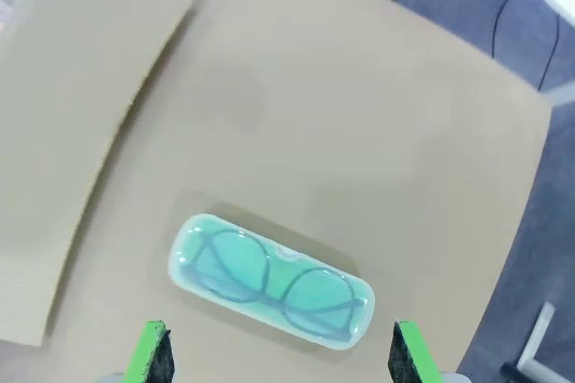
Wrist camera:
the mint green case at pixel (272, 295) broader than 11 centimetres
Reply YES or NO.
NO.
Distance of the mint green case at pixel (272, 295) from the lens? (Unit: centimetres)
Looks like 28.7 centimetres.
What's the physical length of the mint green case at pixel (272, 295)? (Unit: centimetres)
Around 16.1 centimetres, longest side.
